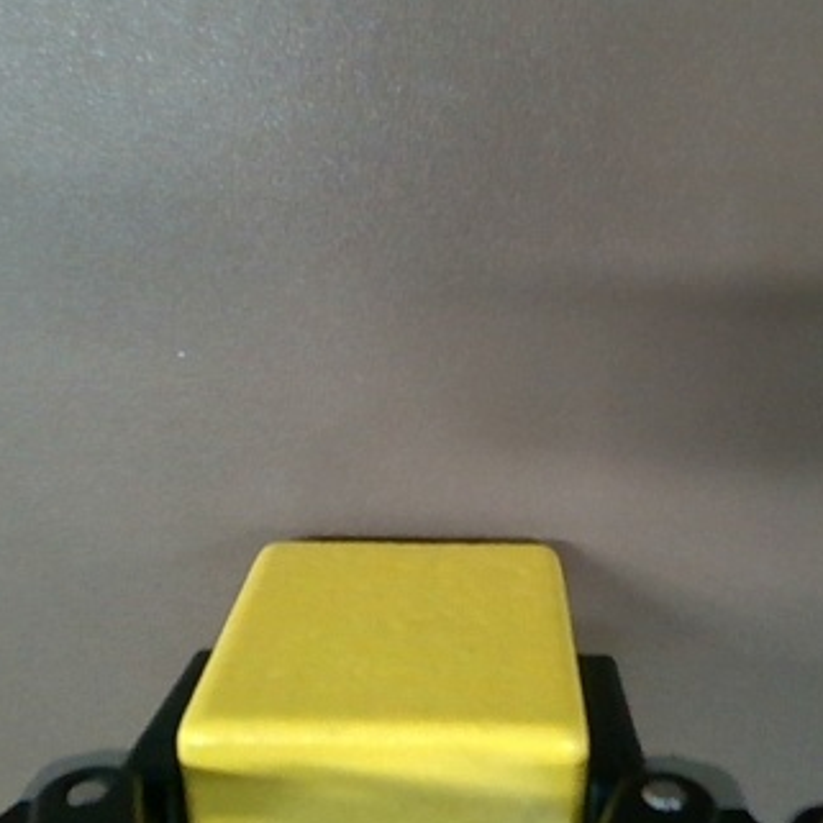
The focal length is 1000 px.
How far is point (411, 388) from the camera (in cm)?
16.7
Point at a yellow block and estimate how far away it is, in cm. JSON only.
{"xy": [385, 731], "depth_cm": 11.9}
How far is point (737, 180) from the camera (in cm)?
16.0
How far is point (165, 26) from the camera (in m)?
0.158
